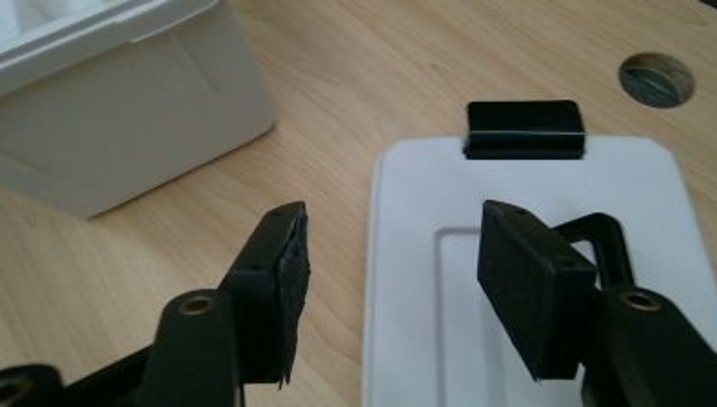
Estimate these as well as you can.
Range to the spot at <714, 284>? No need to be exact. Tell me briefly.
It's roughly 197 millimetres from the lens.
I'd like to know how much farther the spot at <104, 327> is than the spot at <42, 146> from where the camera is. No need to be exact. Tell me briefly.
43 millimetres more distance.
If I drew a straight line from the spot at <710, 302> to the spot at <233, 151>, how long would it be? No need to be exact. Tell me briefly.
Roughly 295 millimetres.
What is the depth value of the spot at <403, 6>? No need to be exact. Tell me briefly.
Roughly 324 millimetres.
distance from the spot at <42, 146> to the spot at <558, 193>? No need to be exact. Tell me briefly.
approx 276 millimetres
